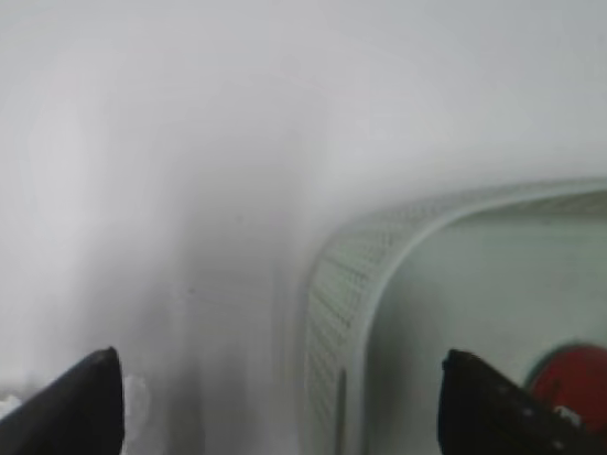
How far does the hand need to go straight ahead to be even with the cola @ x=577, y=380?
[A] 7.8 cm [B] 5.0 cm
A
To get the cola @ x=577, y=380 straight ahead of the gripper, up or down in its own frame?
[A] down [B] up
A
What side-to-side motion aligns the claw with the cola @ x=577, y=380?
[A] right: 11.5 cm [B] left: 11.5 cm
A
